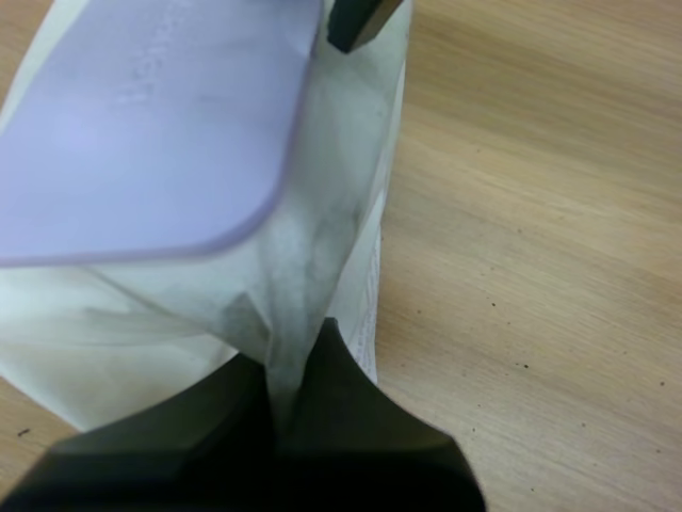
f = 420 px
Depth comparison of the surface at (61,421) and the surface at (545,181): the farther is the surface at (545,181).
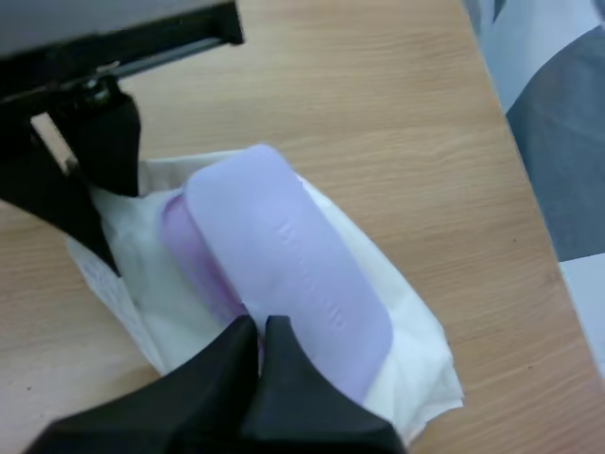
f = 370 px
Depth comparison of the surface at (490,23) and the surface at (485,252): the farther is the surface at (490,23).
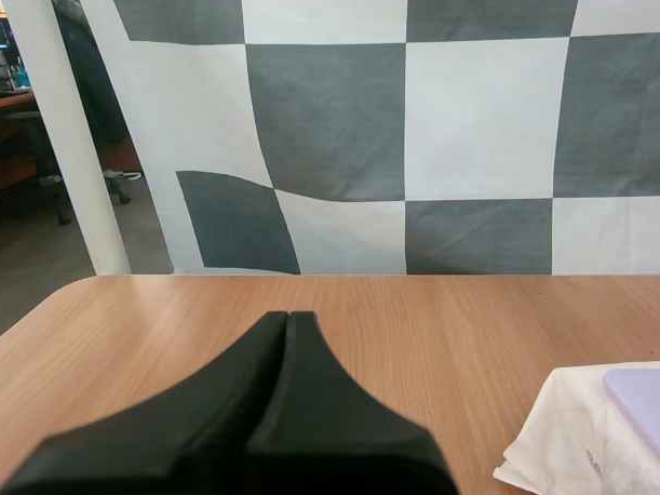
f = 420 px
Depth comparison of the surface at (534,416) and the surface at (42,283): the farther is the surface at (42,283).
